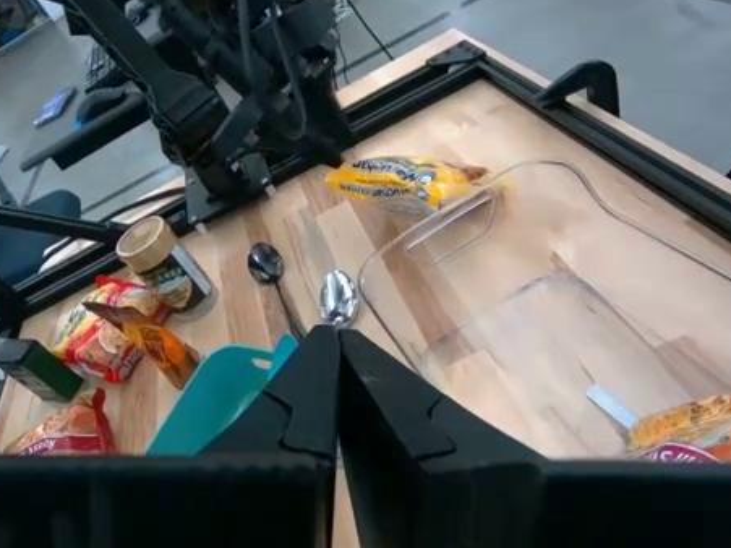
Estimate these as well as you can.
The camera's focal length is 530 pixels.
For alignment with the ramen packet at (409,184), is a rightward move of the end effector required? yes
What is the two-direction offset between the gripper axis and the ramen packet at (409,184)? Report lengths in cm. right 9.6 cm and down 4.6 cm
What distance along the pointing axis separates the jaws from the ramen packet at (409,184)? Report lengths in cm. 37.1 cm
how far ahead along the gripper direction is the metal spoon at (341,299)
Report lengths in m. 0.353 m
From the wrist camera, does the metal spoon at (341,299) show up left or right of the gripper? right
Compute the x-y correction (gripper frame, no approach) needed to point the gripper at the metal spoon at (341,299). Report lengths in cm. right 3.7 cm and down 15.1 cm
